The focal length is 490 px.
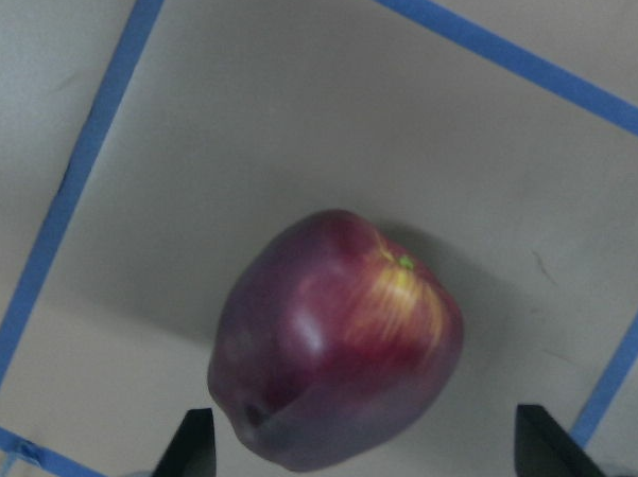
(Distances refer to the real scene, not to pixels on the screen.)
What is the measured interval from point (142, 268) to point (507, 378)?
0.515 ft

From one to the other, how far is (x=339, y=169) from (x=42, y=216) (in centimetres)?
12.0

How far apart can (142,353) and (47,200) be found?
0.07m

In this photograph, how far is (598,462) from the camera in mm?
208

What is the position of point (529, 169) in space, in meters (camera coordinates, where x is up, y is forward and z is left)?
(0.028, 0.195, -0.083)

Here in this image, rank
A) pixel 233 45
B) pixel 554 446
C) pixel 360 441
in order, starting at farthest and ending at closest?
pixel 233 45
pixel 360 441
pixel 554 446

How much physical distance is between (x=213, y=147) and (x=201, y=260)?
45mm

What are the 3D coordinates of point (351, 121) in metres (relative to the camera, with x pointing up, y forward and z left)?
(0.046, 0.193, -0.013)

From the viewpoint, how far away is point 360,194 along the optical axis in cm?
19.6

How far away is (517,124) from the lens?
7.60 inches

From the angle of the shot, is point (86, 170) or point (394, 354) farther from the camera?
point (86, 170)

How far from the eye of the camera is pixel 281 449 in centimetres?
15.0

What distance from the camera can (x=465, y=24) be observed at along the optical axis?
0.19 m

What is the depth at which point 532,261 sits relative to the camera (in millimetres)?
199

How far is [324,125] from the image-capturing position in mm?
193

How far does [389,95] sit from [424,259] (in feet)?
0.22

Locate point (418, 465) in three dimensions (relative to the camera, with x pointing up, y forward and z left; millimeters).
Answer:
(-97, 208, -42)

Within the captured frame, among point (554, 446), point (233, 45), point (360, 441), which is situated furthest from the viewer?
point (233, 45)

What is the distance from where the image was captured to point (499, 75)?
0.19 meters

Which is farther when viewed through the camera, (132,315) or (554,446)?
(132,315)

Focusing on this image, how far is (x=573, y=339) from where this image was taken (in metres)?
0.20

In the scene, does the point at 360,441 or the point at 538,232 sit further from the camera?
the point at 538,232

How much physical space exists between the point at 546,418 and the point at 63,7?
0.715 ft
